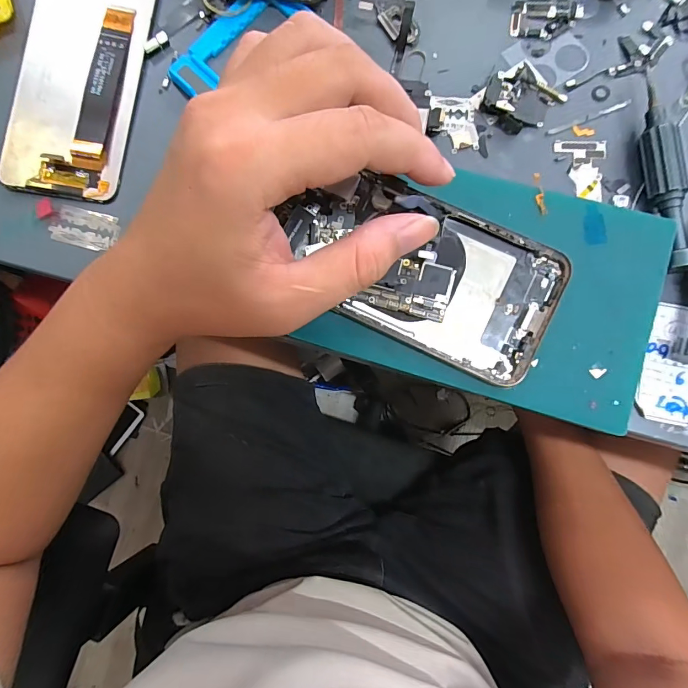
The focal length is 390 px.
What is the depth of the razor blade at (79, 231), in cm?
22.8
